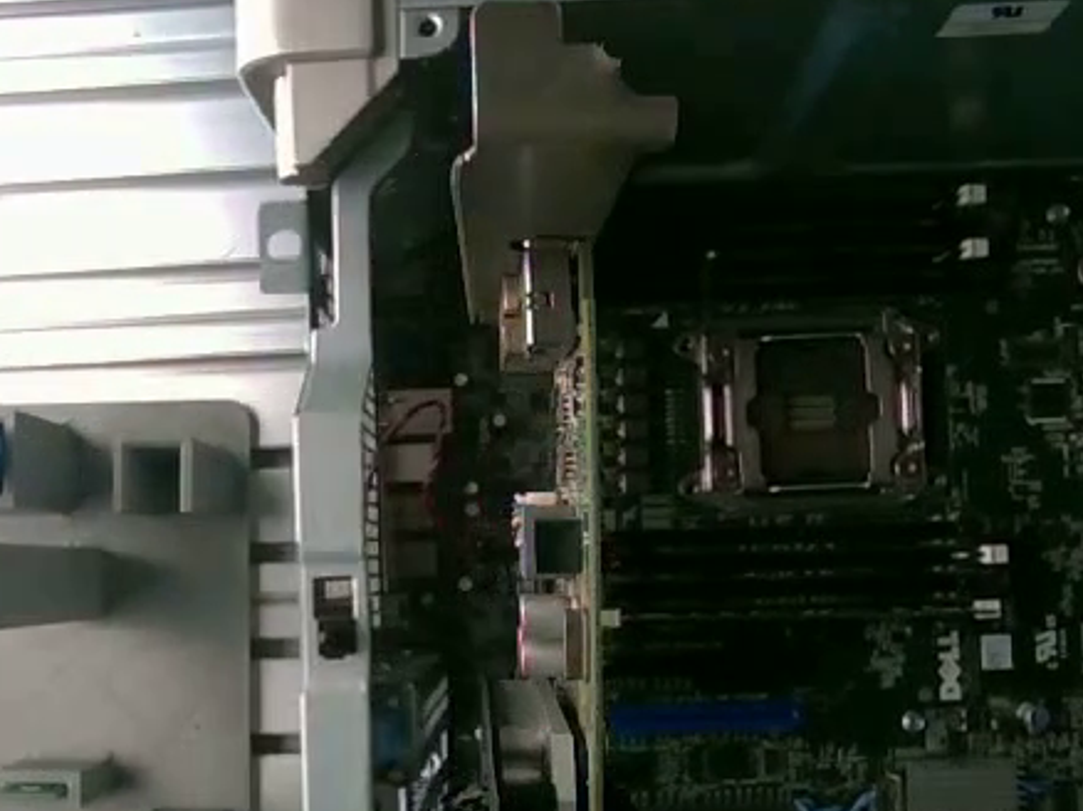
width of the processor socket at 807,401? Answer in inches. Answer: 3.3 inches
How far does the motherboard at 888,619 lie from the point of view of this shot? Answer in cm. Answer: Approximately 37.3 centimetres.
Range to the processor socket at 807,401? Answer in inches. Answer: 14.8 inches.
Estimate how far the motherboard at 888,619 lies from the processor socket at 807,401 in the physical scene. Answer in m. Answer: Looks like 0.090 metres.
